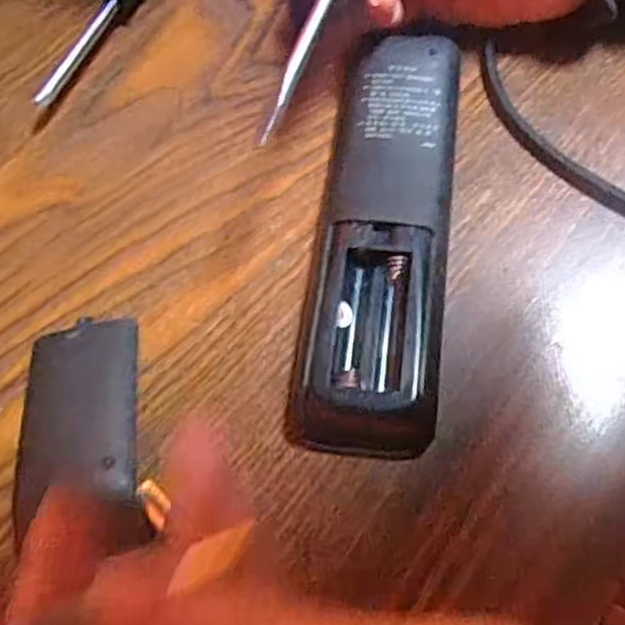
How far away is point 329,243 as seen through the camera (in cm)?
22.4

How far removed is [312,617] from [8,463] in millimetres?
138

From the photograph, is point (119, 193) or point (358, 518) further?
point (119, 193)

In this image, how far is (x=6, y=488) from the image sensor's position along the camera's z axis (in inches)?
8.73

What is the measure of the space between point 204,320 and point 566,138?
5.81 inches

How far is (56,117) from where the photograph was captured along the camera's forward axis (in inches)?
10.79

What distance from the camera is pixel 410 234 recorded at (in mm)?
219

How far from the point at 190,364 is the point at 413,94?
122 millimetres

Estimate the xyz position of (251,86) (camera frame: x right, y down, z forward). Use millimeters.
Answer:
(-24, -90, 270)

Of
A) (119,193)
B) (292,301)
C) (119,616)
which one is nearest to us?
(119,616)

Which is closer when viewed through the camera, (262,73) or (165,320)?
(165,320)

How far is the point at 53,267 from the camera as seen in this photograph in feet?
0.817

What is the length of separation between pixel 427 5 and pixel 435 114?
4.8 cm

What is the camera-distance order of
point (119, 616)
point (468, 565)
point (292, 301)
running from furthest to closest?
point (292, 301)
point (468, 565)
point (119, 616)

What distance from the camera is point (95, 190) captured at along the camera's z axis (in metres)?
0.260

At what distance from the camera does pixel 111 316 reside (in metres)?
0.238

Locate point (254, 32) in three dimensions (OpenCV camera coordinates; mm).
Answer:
(-24, -116, 280)

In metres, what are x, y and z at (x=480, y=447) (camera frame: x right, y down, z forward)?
(0.052, 0.041, 0.210)

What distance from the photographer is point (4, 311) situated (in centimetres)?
24.5

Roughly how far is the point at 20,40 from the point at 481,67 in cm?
19.2

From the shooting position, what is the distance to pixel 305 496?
0.211 meters

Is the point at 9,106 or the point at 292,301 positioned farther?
the point at 9,106

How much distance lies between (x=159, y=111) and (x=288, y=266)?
87 millimetres
